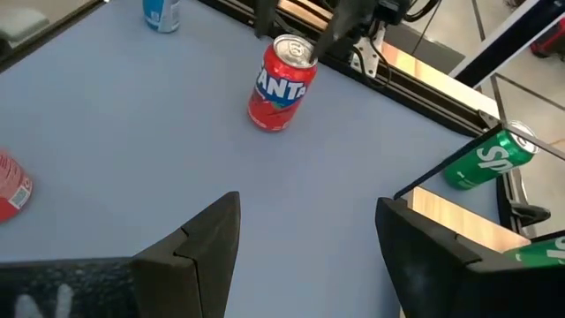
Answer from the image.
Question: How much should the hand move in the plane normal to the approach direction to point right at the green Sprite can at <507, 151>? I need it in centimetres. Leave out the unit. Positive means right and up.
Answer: (29.0, -6.9)

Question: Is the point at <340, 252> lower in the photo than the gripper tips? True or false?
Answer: True.

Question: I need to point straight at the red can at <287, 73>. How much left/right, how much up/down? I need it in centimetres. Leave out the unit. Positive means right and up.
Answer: (-1.1, 3.4)

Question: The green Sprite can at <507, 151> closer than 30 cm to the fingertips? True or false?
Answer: False.

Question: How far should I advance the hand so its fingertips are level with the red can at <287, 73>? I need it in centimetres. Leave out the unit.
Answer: 24.0

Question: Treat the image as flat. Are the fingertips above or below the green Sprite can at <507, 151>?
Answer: Below.

